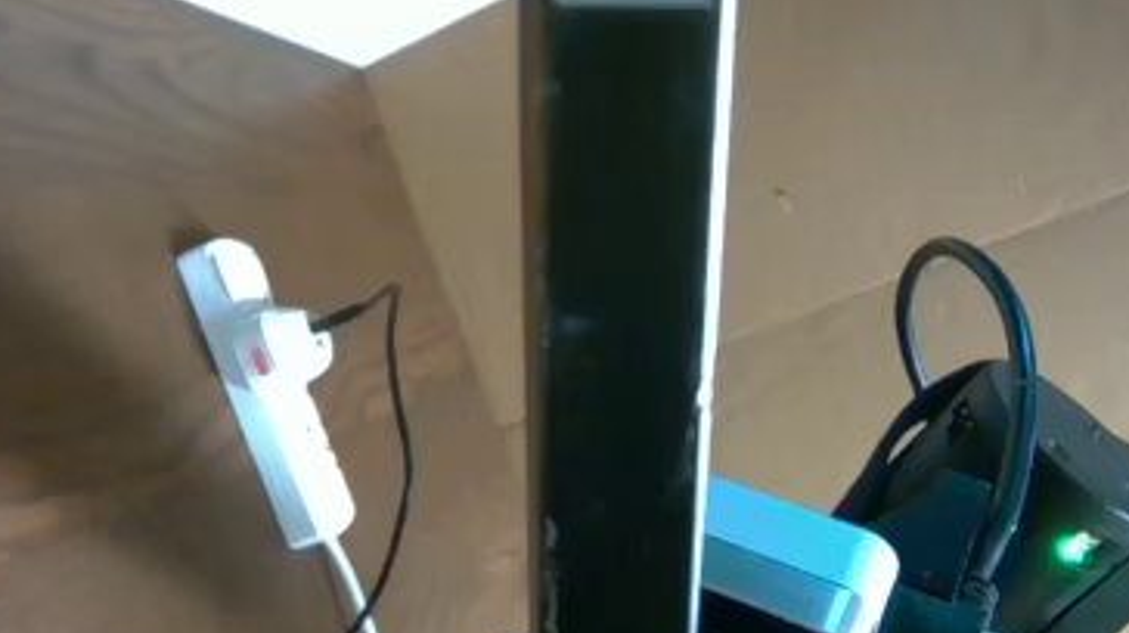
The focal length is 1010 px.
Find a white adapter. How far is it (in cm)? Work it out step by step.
Pixel: (271, 352)
Edges: (228, 240), (343, 528)
Apparent size = √((343 - 228)² + (528 - 240)²) = 310 px
Real size ≈ 20.4 cm
Distance from the camera = focal length × real size / apparent size = 1010 × 20.4 / 310 = 66.5 cm
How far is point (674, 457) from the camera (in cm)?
6.0
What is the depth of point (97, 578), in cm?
49.2
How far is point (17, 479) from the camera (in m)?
0.468
